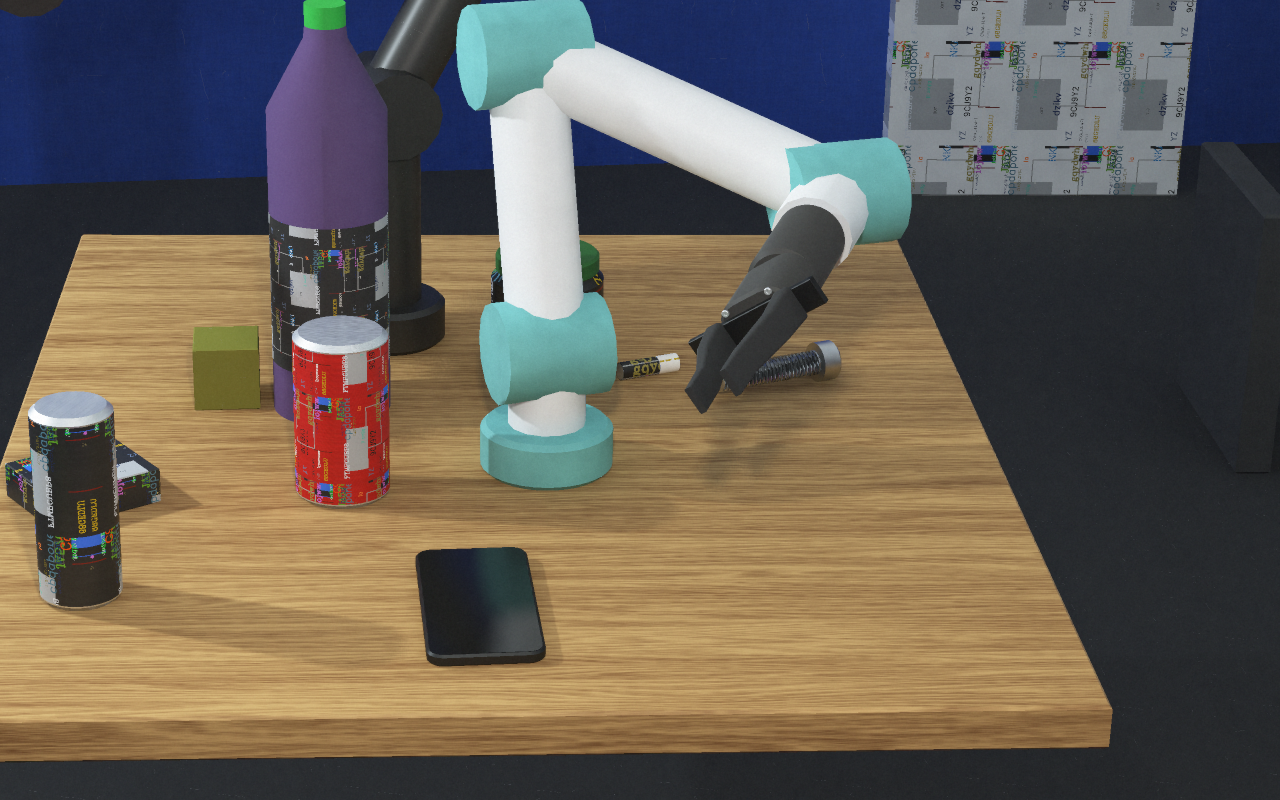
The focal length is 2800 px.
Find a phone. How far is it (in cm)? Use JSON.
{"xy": [479, 607], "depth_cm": 179.4}
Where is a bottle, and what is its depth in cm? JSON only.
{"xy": [325, 191], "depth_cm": 201.0}
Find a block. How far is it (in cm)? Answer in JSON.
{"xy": [226, 368], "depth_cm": 209.2}
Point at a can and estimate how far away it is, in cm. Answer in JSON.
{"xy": [341, 411], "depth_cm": 191.4}
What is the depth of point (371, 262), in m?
2.047
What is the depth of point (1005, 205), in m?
4.644
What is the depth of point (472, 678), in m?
1.723
